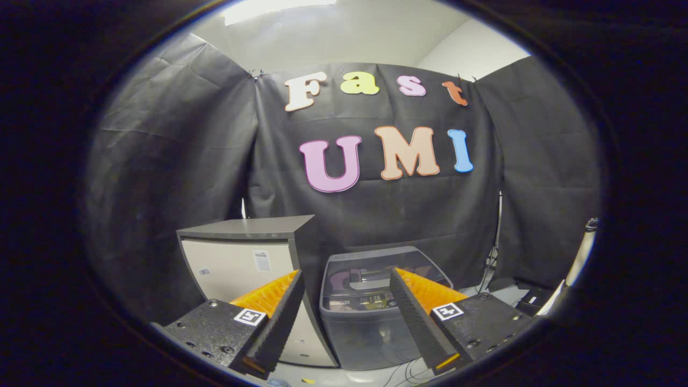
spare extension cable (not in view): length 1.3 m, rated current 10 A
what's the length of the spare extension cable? 1.3 m
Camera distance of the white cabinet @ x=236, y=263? 13.5 inches
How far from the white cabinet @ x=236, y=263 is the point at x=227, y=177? 19.6 inches
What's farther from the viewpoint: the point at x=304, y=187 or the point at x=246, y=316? the point at x=304, y=187
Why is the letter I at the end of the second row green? It's blue, not green.
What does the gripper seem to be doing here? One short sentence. The open gripper seems to be facing a cabinet and a plastic bin without holding anything, so no clear task is visible yet.
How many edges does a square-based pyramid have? 8 edges
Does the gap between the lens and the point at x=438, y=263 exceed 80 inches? nope
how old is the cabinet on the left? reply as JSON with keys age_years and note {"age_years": null, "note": "can't tell the age from the photo"}
